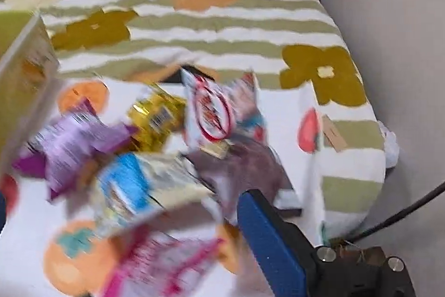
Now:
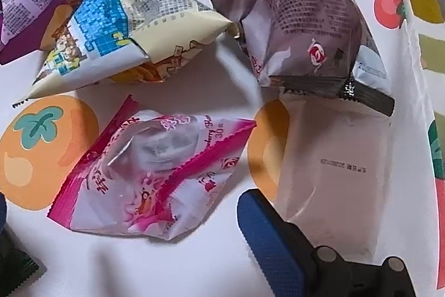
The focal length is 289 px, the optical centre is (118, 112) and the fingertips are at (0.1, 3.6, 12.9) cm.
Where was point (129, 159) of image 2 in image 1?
[159, 264]
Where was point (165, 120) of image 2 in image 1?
[176, 243]
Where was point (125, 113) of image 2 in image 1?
[143, 234]
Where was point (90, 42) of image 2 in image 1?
[132, 204]
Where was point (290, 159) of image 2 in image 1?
[242, 251]
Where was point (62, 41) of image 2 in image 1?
[114, 202]
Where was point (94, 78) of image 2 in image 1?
[137, 225]
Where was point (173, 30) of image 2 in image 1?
[179, 195]
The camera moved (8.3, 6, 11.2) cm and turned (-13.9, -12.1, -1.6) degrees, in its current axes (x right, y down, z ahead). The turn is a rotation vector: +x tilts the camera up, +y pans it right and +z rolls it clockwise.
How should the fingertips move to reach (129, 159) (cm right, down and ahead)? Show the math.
In image 1: (159, 264)
Lens distortion: noticeable, but triangulation still works here
With the camera's turn undone = (159, 264) rotated by (13.9, 12.1, 1.6) degrees = (214, 190)
Disparity in x = 214 - 129 = 85 px
Pixels from centre = 214 - 118 = 96 px
Depth = (focal length * move right - pixels from centre * move ahead) / disparity = (289 * 8.3 - 96 * 11.2) / 85 = (2398.7 - 1075.2) / 85 = 1323.5 / 85 = 15.6 cm
Right of the camera = (x - centre x) * depth / focal length = (129 - 118) * 15.6 / 289 = 0.6 cm
Down from the camera = (y - centre y) * depth / focal length = (159 - 112) * 15.6 / 289 = 2.5 cm
From the fingertips = (right, down, depth) - fingertips = (0.6, 2.5, 15.6) - (0.1, 3.6, 12.9) = (0.5, -1.1, 2.7) cm
If I closed now, would that point be between the fingertips? no
